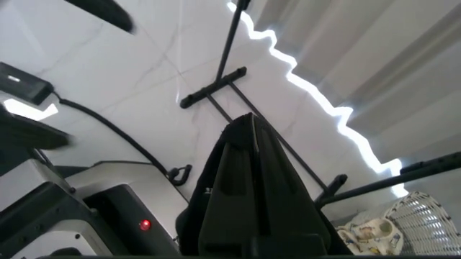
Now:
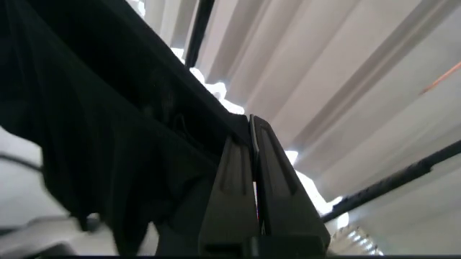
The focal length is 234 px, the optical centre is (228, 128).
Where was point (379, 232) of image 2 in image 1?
[438, 200]
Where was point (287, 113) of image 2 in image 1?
[347, 64]
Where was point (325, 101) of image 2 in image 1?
[399, 50]
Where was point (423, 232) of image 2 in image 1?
out of view
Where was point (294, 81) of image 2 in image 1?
[361, 25]
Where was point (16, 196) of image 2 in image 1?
[80, 139]
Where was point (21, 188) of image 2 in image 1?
[82, 132]
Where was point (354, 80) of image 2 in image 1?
[446, 22]
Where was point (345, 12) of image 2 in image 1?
out of view
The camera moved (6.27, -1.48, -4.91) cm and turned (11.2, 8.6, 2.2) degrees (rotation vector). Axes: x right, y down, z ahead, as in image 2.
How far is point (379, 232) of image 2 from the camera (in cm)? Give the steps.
Match in image 1: (438, 200)
Lens distortion: too large to triangulate
Depth ≈ 114.8 cm
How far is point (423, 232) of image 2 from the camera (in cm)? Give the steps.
Match in image 1: out of view, so can't triangulate
Depth ≈ 100.6 cm
